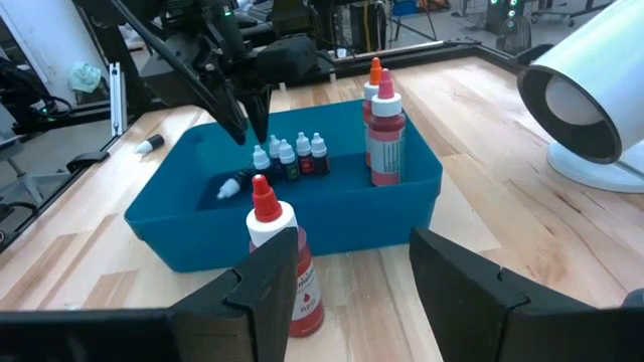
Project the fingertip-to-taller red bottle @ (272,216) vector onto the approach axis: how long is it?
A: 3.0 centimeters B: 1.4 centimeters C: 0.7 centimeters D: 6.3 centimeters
D
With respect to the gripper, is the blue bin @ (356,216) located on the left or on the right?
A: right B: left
A
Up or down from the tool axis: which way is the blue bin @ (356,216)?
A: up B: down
B
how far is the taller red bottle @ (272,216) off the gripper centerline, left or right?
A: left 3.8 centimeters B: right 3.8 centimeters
A
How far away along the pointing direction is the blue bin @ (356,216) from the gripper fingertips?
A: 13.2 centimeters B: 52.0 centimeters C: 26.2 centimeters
A
